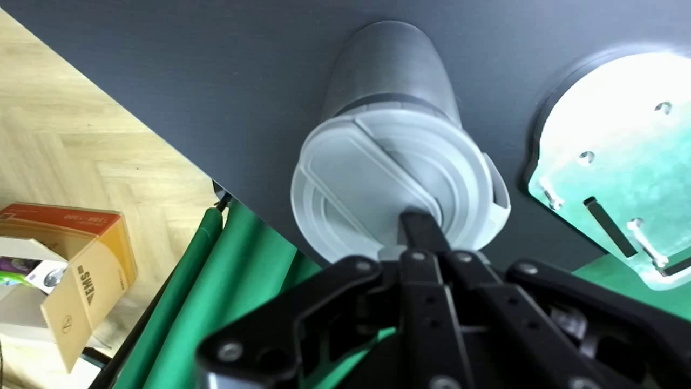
**Question:** Could you tell me how far apart the spot at (162,84) and the lid located at (367,178) really are, in mm?
**Answer:** That's roughly 321 mm.

**Question:** Estimate depth: the lid located at (367,178). (Unit: mm)
**Answer:** 167 mm.

**Question:** i need the depth for the spot at (15,163)
(Unit: mm)
**Answer:** The camera is 1359 mm from the spot at (15,163).

